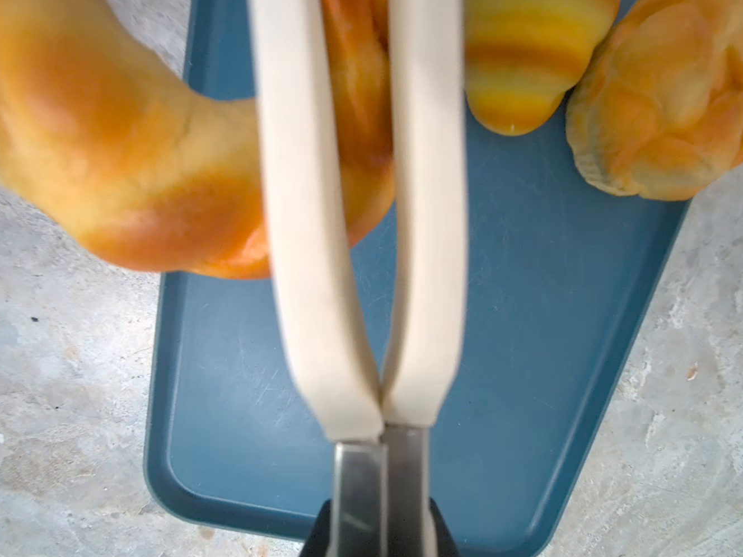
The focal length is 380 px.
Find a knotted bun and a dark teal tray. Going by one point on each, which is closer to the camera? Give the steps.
Knotted bun: pixel (683, 83), depth ≈ 15.4 cm
Dark teal tray: pixel (247, 410), depth ≈ 23.1 cm
Depths: 15.4 < 23.1
Closer to the camera: knotted bun
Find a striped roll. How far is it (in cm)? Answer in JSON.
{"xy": [532, 50], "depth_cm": 15.6}
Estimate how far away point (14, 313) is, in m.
0.214
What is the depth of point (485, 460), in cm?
25.0
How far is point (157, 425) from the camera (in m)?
0.225
